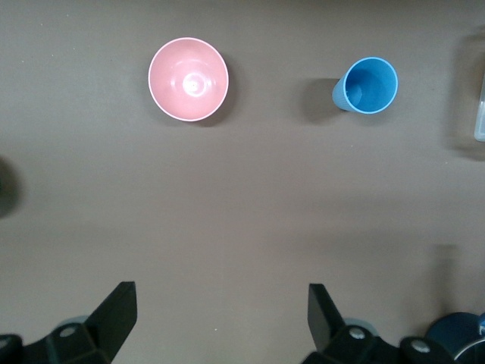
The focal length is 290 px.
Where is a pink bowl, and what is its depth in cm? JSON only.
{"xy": [187, 72], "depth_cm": 52.5}
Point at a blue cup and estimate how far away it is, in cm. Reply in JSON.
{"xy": [366, 90], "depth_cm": 52.0}
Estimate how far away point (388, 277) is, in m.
0.60
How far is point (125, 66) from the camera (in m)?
0.54
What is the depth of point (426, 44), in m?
0.53
